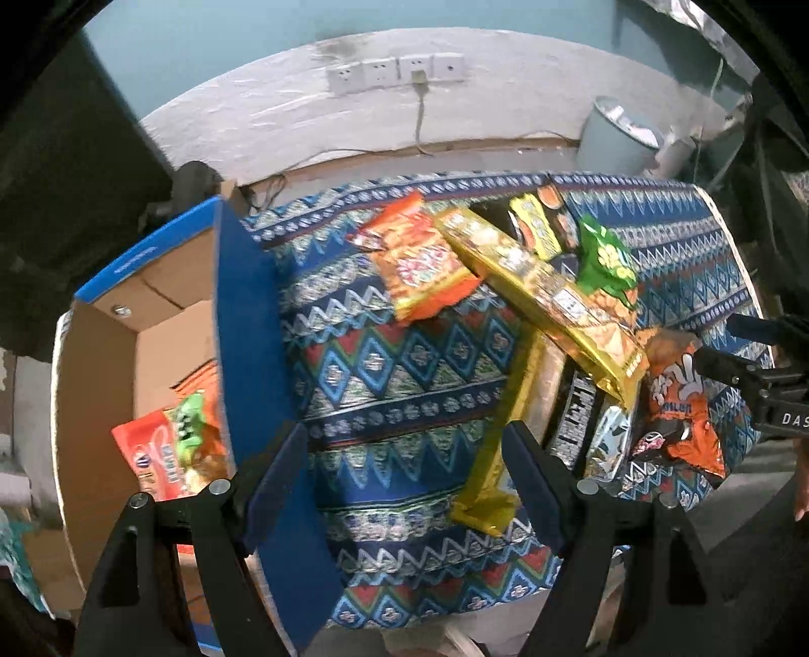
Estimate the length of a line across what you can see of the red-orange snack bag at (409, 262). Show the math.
True span ≈ 5.8 cm
Edges: (384, 280), (444, 239)
Span in the image = sqrt((444 - 384)^2 + (280 - 239)^2) = 73 px
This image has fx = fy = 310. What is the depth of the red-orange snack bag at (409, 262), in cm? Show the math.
Distance from the camera = focal length * true span / span in the image = 310 * 5.8 / 73 = 24.6 cm
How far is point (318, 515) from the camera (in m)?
0.207
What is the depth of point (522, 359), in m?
0.232
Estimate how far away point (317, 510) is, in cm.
20.8
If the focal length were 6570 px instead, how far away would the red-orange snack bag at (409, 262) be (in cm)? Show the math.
Distance from the camera = focal length * true span / span in the image = 6570 * 5.8 / 73 = 522.0 cm
